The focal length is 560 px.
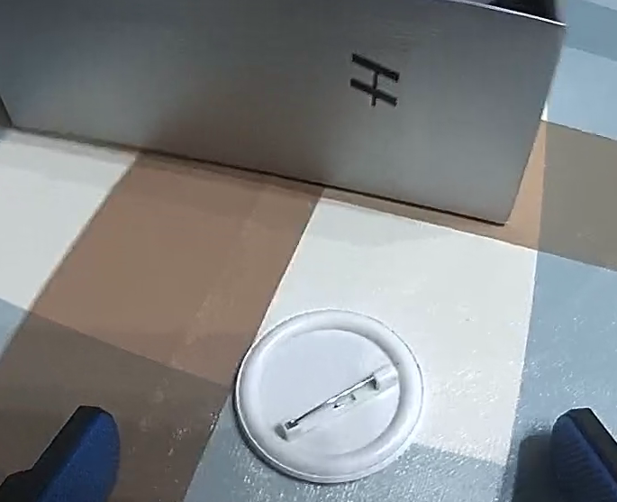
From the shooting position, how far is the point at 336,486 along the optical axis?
10.9 centimetres

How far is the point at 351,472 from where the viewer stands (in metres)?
0.11

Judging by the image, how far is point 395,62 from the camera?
12.4 cm

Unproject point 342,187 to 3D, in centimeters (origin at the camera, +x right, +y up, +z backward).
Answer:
(1.0, 1.9, -16.1)

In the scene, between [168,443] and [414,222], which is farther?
[414,222]

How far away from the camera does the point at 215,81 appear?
0.476ft

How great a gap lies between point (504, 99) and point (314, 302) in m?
0.07

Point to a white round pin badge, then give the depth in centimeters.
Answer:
(330, 395), 11.9 centimeters

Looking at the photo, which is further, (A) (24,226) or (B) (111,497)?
(A) (24,226)

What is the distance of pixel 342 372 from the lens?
123mm

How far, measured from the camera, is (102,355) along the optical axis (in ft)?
0.43

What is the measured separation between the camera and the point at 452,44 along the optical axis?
0.378ft

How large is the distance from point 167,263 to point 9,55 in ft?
0.31

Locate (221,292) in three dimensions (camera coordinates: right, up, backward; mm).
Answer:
(-22, -11, -142)

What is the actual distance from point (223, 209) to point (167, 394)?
5.8 cm

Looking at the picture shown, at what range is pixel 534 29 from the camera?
10.5 cm

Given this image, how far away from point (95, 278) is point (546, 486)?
12.5 centimetres
